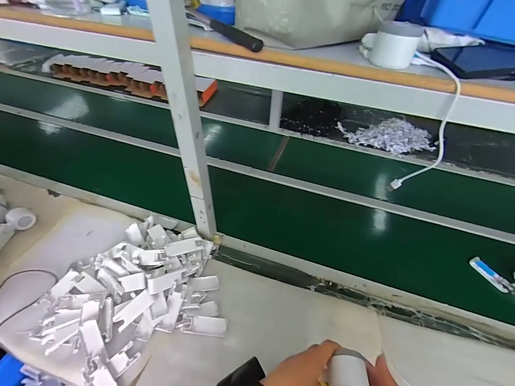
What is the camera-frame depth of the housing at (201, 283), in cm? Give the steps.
Opposite edges: (187, 284), (219, 281)
Actual span across the view ~ 8.6 cm
Span in pixels = sqrt((219 - 187)**2 + (284 - 281)**2) = 32 px
Focal length ~ 250 px
Depth = focal length * actual span / span in pixels = 250 * 8.6 / 32 = 67.2 cm
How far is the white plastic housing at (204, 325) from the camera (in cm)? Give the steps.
Opposite edges: (176, 326), (226, 331)
Actual span across the view ~ 12.0 cm
Span in pixels = sqrt((226 - 176)**2 + (331 - 326)**2) = 50 px
Depth = focal length * actual span / span in pixels = 250 * 12.0 / 50 = 60.0 cm
